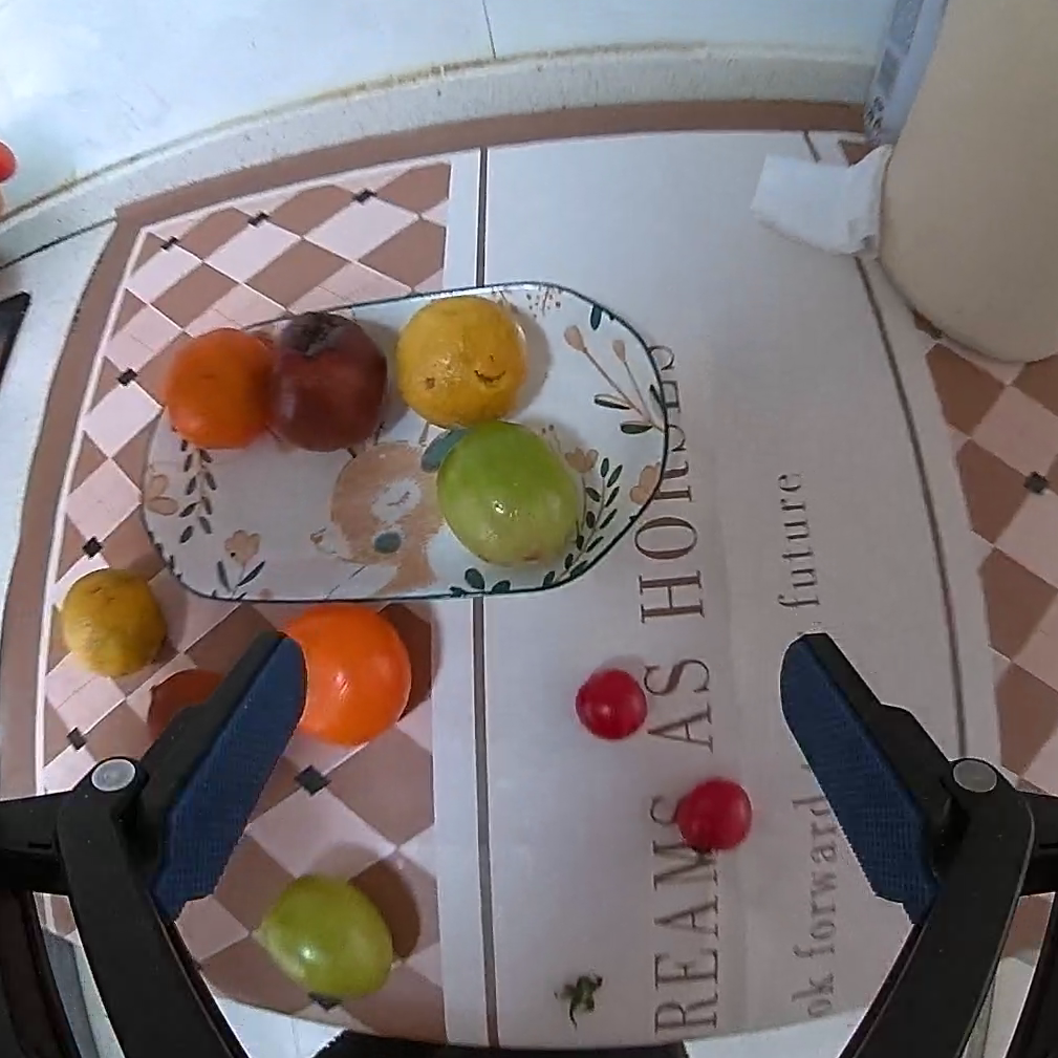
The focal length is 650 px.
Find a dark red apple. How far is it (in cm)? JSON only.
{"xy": [332, 371], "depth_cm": 27.8}
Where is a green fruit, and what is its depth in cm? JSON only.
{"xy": [506, 490], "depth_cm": 25.4}
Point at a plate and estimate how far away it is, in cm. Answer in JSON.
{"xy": [262, 523], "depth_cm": 31.3}
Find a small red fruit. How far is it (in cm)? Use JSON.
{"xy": [611, 708], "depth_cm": 24.8}
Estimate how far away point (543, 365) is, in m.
0.325
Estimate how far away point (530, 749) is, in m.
0.266
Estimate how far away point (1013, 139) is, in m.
0.199
